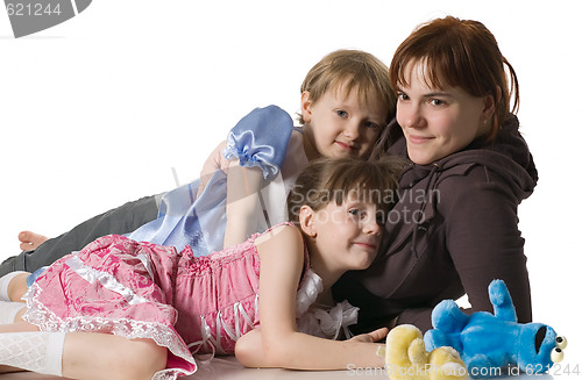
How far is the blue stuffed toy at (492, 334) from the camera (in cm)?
236.8
